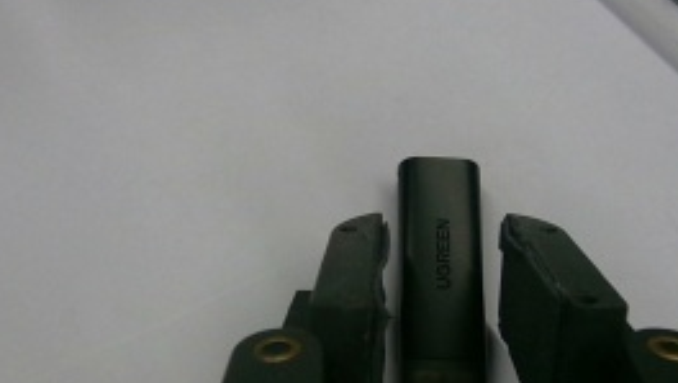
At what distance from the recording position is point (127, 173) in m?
0.136

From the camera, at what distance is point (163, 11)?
6.60 inches

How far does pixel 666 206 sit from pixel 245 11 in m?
0.125

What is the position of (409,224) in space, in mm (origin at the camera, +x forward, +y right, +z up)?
(97, 13, -6)

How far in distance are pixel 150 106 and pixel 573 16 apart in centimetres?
12.2

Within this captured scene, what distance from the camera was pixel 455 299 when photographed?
0.294ft

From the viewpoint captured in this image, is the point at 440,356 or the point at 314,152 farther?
the point at 314,152

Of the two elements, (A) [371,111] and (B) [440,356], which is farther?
(A) [371,111]

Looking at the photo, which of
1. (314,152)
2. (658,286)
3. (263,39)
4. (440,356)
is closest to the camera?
(440,356)

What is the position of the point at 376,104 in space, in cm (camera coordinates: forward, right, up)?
(14.6, 1.0, 2.2)

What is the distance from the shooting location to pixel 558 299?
67 mm

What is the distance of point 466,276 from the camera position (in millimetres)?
91

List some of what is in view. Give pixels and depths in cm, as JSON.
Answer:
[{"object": "small black adapter", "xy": [443, 268], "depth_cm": 9.2}]

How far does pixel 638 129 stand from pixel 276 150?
93 mm

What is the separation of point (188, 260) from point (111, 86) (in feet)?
0.187

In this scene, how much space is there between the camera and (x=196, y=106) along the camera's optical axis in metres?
0.147

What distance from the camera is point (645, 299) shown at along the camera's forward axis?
0.113m

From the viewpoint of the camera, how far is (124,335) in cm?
11.4
